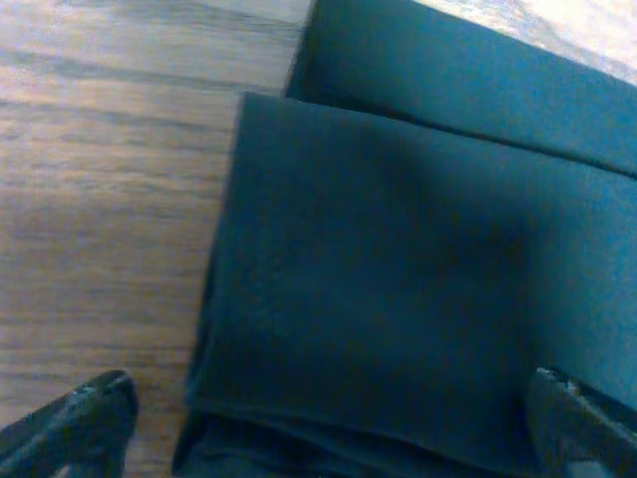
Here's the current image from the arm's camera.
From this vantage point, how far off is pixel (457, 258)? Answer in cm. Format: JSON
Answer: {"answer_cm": 11.3}
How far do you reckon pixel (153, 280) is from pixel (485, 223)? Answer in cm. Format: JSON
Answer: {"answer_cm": 8.7}
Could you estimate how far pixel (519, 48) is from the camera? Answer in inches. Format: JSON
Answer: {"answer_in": 4.9}
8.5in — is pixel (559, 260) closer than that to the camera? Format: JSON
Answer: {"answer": true}
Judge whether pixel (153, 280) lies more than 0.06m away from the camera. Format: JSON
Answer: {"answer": true}
